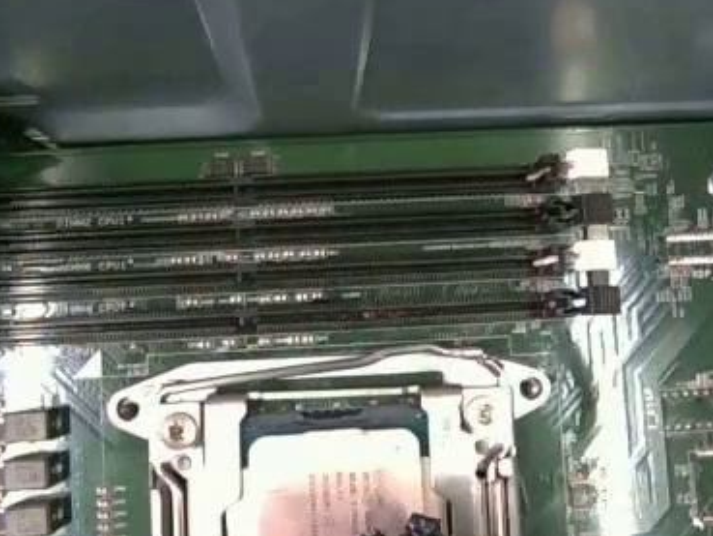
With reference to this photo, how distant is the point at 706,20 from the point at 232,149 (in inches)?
4.17

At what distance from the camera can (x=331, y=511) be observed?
0.171 metres

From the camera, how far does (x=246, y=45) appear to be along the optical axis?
0.137m

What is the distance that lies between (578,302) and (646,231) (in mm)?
32

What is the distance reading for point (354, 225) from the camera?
0.184m

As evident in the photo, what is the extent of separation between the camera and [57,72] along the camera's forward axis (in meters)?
0.149

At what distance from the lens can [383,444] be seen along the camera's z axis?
0.568 ft

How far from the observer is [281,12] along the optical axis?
124 mm

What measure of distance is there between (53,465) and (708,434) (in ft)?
0.508

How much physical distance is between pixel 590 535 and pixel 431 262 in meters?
0.075

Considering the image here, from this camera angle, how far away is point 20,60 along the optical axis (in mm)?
143

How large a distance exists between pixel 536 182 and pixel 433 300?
0.123 ft

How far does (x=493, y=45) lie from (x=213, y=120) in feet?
0.229

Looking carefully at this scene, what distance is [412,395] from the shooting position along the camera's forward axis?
17.7 centimetres

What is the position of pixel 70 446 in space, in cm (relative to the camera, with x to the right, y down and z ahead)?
(-6.7, 4.2, 17.8)

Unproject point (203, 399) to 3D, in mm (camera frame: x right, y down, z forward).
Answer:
(-35, 30, 176)

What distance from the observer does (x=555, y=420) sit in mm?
184

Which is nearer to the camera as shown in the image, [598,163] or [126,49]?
[126,49]

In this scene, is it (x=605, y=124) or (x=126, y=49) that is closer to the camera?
(x=126, y=49)

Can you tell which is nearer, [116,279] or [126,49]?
[126,49]

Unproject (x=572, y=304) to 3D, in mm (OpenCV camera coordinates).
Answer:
(49, 8, 174)
